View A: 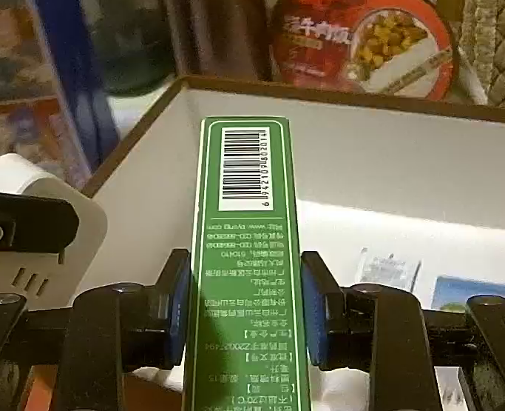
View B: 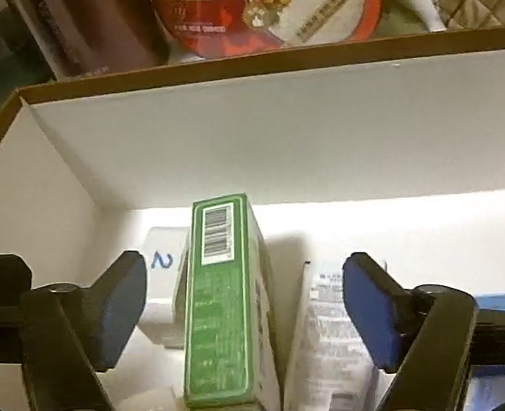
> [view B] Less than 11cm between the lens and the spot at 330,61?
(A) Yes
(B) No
(B)
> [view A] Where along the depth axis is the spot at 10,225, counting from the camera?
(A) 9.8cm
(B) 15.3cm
(B)
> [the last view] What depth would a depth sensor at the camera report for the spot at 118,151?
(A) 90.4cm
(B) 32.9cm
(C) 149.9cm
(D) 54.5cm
(B)
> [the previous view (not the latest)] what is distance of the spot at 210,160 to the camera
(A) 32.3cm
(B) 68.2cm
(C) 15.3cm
(C)
